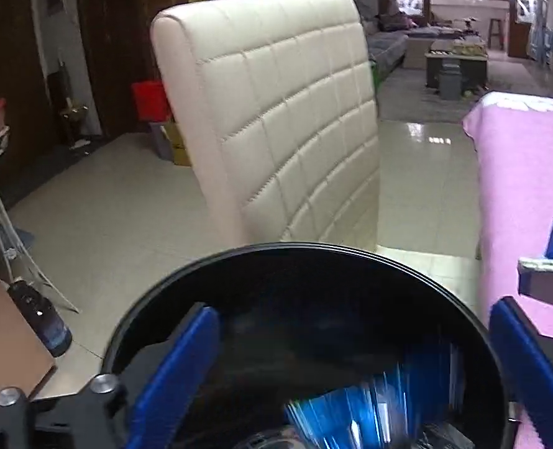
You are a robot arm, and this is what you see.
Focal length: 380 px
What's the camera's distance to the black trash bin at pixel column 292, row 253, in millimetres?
271 mm
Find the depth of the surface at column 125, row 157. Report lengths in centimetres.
294.2 cm
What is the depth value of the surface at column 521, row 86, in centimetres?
304.7 cm
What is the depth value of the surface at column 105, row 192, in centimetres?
242.2 cm
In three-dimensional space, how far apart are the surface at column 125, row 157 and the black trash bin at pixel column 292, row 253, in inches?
118.5 in
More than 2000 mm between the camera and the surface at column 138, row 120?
Yes
